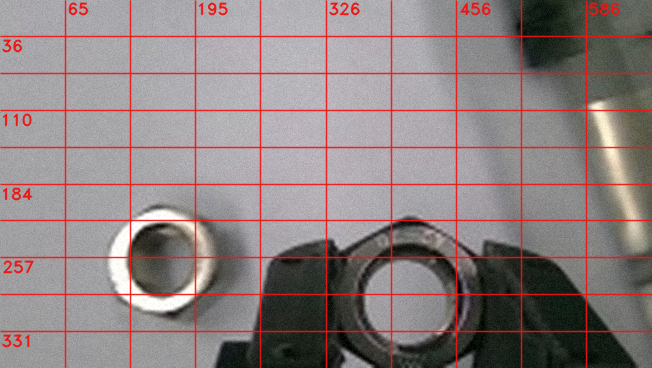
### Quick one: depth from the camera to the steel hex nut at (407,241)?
about 100 mm

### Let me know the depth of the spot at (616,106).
about 153 mm

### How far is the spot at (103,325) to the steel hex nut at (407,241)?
about 81 mm

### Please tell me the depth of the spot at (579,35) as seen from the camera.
about 144 mm

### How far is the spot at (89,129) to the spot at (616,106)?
about 112 mm

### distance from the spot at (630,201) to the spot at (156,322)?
about 99 mm

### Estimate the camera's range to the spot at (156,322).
about 151 mm

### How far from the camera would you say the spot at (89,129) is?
about 163 mm

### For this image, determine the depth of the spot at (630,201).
about 146 mm

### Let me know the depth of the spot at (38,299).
about 155 mm

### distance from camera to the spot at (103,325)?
about 152 mm

